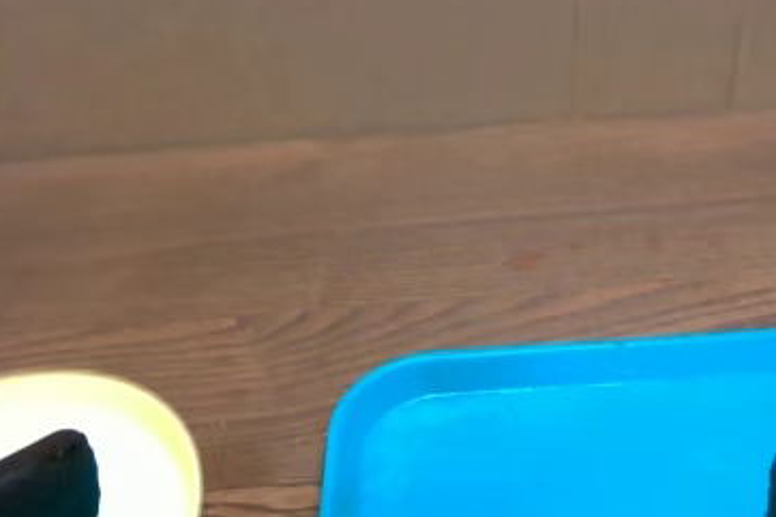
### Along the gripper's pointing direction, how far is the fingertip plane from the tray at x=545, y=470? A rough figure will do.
Roughly 6 inches

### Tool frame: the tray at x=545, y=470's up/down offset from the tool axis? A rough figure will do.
Down by 6 inches

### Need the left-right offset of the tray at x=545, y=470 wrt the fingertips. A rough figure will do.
Right by 2 inches

